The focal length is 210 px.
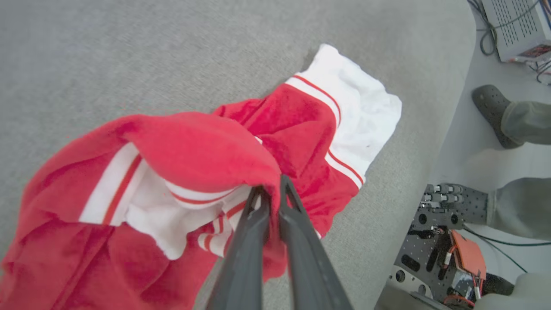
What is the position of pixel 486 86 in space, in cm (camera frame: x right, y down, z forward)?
(71.0, -20.6, 67.2)

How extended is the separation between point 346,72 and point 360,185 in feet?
0.358

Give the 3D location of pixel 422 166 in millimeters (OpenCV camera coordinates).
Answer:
(192, 24, 268)

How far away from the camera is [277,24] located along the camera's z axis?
0.218 metres

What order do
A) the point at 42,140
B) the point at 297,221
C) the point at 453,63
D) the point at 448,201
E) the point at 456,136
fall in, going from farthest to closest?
the point at 456,136, the point at 448,201, the point at 453,63, the point at 42,140, the point at 297,221

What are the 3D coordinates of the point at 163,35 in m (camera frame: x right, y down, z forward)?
(-0.101, -0.103, 0.189)

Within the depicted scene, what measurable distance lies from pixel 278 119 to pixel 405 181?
182 millimetres

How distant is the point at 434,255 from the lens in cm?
47.1

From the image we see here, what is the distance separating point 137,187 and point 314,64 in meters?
0.176

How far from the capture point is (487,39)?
0.725m

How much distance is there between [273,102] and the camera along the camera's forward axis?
0.596 feet

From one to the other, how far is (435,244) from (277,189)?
1.892ft

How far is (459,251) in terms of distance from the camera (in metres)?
0.440

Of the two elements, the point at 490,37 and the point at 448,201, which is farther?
the point at 490,37

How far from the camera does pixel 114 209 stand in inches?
4.40

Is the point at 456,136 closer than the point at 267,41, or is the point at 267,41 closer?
the point at 267,41

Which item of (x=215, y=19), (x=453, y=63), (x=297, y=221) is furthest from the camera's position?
(x=453, y=63)

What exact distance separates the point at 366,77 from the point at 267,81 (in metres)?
0.097

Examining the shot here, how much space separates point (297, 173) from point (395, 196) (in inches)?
5.97

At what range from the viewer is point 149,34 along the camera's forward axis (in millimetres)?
187

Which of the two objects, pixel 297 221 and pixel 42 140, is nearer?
pixel 297 221

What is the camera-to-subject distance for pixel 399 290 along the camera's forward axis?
410 millimetres

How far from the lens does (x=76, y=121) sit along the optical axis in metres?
0.163
